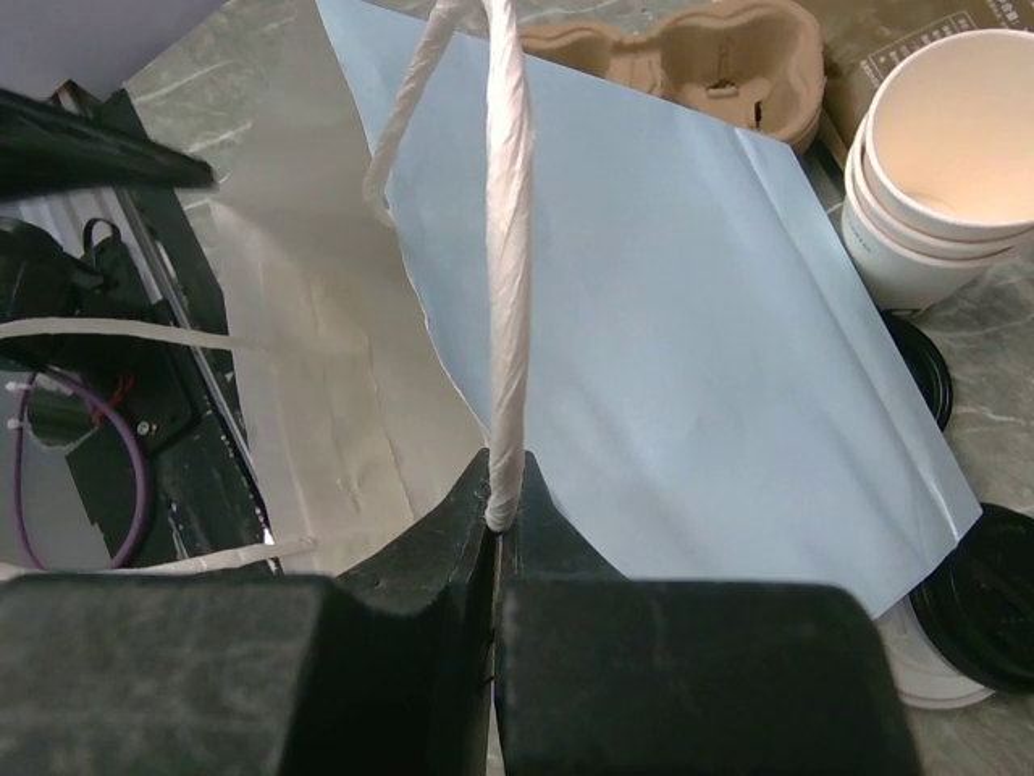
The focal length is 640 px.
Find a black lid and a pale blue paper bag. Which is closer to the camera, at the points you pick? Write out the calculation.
Black lid: at (928, 367), depth ≈ 34.8 cm
Pale blue paper bag: at (792, 437), depth ≈ 22.7 cm
Compare the depths: 22.7 < 34.8
Answer: pale blue paper bag
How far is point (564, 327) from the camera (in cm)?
18.1
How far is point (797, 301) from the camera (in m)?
0.26
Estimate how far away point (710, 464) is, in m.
0.20
